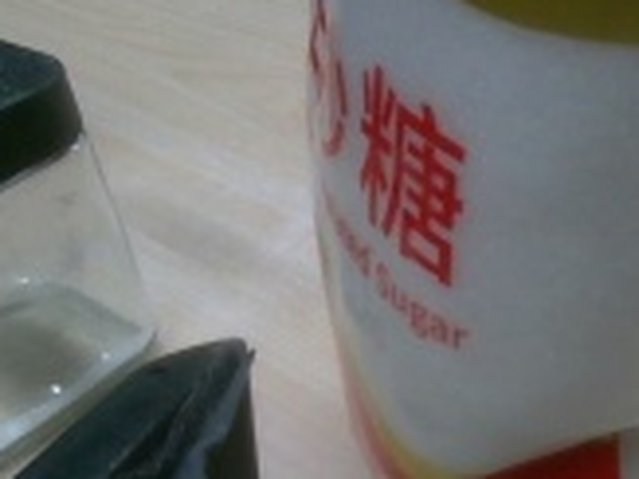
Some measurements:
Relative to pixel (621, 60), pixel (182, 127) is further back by 29.6 centimetres.
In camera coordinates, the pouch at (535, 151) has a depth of 9.0 centimetres.
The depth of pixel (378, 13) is 10.2 centimetres.
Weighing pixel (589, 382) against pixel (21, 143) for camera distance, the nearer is pixel (589, 382).
